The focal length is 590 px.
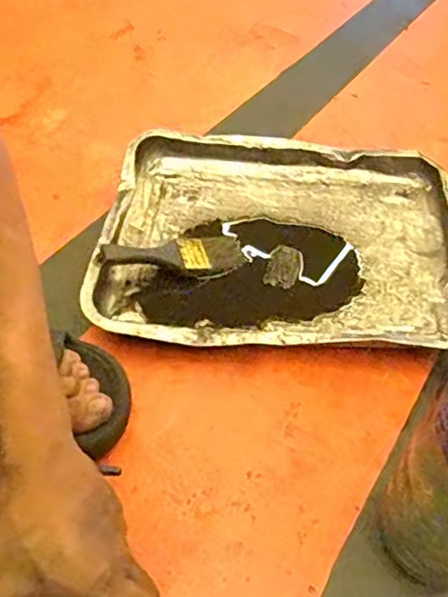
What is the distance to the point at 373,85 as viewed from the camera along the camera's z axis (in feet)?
3.39

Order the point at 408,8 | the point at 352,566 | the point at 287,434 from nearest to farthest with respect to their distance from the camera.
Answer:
the point at 352,566 < the point at 287,434 < the point at 408,8

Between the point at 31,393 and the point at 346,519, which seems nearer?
the point at 31,393

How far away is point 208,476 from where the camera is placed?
19.96 inches

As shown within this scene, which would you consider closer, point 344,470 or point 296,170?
point 344,470

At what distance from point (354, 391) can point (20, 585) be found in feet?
1.04

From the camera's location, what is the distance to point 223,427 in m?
0.54

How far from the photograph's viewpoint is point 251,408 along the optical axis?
0.55m

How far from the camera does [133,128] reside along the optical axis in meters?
0.81

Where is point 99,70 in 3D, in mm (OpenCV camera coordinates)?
(-188, -349, 885)

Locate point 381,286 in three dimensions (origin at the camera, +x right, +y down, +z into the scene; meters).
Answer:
(0.173, -0.014, 0.629)

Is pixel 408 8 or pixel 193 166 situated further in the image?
pixel 408 8

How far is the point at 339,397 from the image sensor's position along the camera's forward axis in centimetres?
55.3

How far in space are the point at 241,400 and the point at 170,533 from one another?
126 millimetres

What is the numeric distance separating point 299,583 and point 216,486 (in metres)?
0.10

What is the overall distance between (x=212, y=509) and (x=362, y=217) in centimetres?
37.4

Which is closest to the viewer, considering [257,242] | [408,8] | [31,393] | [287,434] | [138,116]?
[31,393]

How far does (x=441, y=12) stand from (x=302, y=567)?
1.02 metres

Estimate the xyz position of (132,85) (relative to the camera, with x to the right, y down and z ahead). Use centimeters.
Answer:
(-13.4, -31.7, 85.7)

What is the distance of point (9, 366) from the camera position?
14.20 inches

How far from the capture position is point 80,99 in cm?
84.3

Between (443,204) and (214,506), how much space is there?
414mm

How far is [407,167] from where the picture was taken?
2.298 ft
